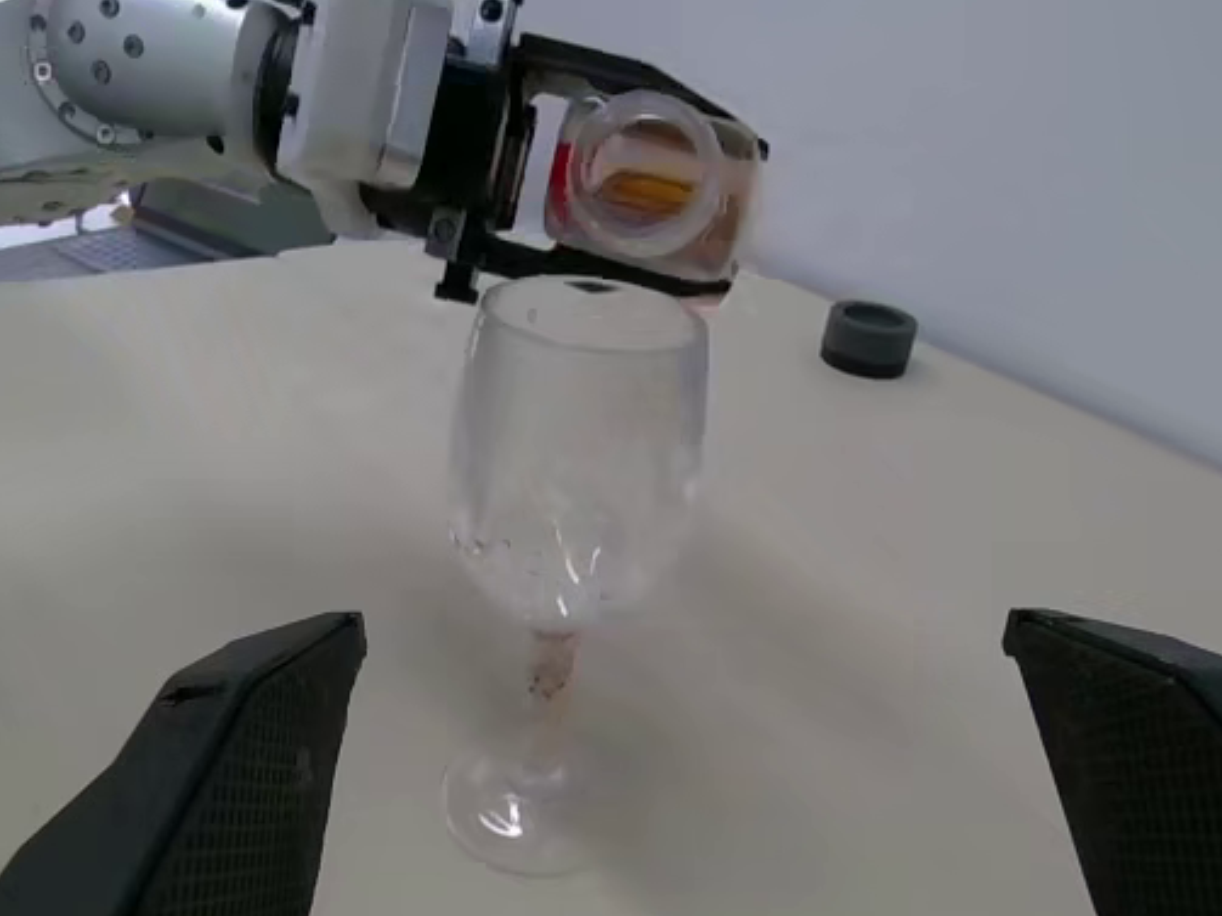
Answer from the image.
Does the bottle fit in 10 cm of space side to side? yep
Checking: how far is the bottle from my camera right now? 25.7 cm
